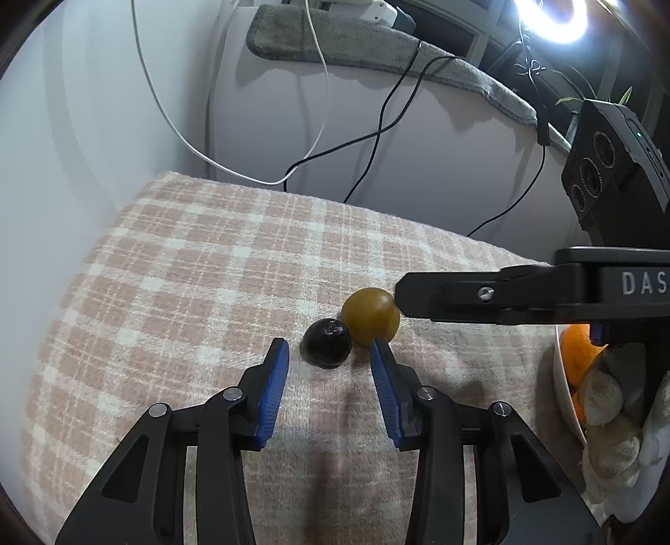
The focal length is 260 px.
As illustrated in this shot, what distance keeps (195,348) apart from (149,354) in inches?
1.07

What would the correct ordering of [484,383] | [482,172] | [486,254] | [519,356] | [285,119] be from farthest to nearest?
[482,172], [285,119], [486,254], [519,356], [484,383]

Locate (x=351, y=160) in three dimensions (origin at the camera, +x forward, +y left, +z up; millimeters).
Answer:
(361, -33, 179)

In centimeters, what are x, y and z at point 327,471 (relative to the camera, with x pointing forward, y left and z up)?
(9.6, 0.1, -9.0)

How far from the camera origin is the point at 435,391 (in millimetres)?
77

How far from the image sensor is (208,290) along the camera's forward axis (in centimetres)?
14.3

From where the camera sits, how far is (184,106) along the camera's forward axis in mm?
220

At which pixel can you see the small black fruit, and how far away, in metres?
(327, 343), 0.123 metres

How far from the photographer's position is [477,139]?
0.313 m

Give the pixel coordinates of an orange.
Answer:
[576, 348]

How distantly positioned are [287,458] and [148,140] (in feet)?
0.926

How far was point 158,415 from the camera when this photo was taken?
2.41 inches

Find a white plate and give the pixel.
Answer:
(563, 390)

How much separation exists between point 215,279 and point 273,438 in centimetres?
9.8

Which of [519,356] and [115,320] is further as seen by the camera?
[519,356]

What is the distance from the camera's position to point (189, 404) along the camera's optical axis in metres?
0.099

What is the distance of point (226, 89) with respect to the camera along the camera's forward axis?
265 mm

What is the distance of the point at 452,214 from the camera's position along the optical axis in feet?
1.403

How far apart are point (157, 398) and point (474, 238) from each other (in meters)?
0.551

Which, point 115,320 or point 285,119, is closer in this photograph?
point 115,320
